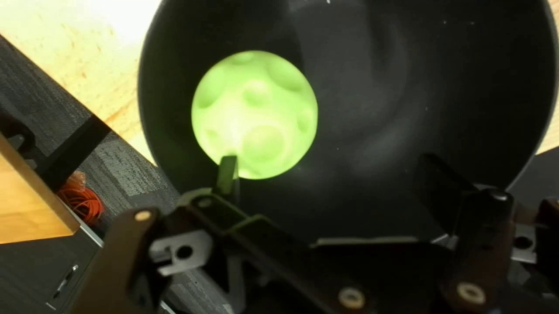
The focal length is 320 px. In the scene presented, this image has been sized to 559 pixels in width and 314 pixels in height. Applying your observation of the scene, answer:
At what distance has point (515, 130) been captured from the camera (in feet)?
0.471

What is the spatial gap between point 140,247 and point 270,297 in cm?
4.0

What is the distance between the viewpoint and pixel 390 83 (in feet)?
0.613

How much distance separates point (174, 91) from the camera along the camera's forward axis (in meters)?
0.148

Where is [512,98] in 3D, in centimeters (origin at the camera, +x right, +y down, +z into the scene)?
(10.2, -2.6, 14.0)

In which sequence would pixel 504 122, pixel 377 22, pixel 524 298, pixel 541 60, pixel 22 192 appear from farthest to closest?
pixel 22 192 → pixel 377 22 → pixel 504 122 → pixel 541 60 → pixel 524 298

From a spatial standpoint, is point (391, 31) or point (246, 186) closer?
point (391, 31)

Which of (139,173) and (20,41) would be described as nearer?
(20,41)

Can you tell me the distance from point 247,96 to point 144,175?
1.412 metres

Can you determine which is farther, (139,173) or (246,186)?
(139,173)

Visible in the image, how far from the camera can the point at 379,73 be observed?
0.184m

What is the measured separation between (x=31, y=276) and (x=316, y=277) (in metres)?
1.469

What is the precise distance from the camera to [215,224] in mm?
97

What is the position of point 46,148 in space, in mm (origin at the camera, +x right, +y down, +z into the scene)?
(-997, -44, 1366)

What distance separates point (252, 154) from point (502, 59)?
114mm

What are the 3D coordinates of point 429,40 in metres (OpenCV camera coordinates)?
(0.076, -0.060, 0.163)

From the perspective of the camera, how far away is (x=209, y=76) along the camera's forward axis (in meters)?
0.143

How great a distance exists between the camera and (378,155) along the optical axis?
0.206 m

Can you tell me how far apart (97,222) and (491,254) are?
5.991ft

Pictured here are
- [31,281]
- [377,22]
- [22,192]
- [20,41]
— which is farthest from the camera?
[31,281]

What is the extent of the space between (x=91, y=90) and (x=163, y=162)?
3.85 inches

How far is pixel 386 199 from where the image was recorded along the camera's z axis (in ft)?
0.652

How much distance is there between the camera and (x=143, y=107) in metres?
0.133
